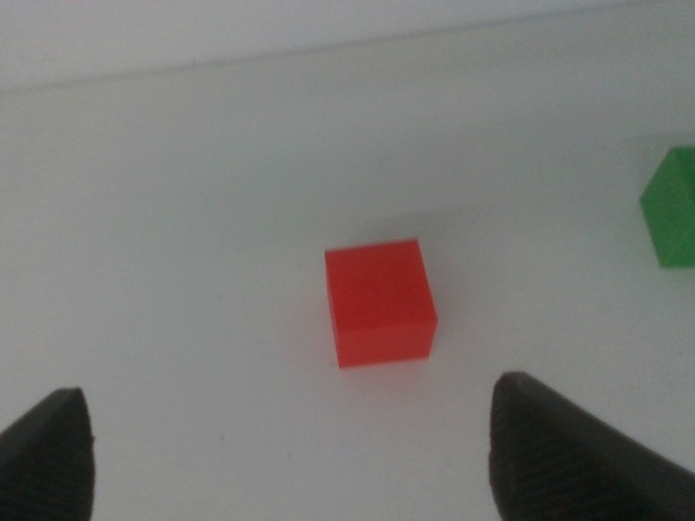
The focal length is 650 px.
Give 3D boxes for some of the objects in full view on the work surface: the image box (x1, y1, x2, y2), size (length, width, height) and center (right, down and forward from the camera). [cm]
- red cube: [324, 239, 437, 368]; [5.1, 4.9, 5.2]; [1.6, 2.8, 36.5] cm

